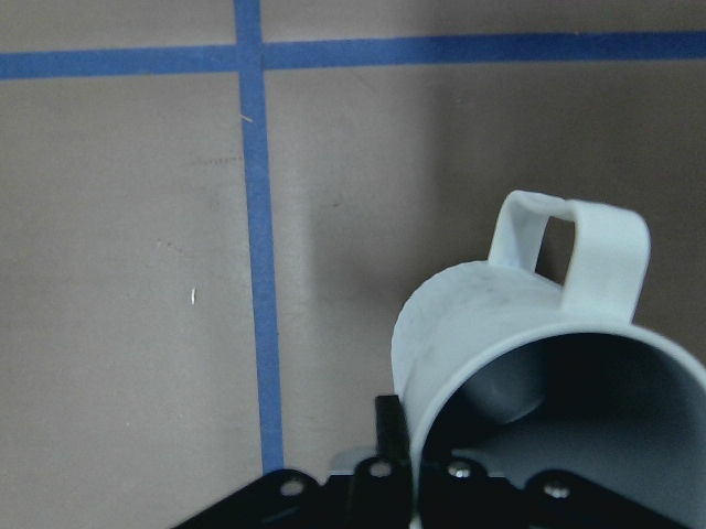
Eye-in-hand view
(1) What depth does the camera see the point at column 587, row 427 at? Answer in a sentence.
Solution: It's about 18.4cm away.
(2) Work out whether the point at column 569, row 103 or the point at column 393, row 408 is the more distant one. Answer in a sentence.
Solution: That would be the point at column 569, row 103.
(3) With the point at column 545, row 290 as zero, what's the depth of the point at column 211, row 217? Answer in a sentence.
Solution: It's 5.0cm deeper.
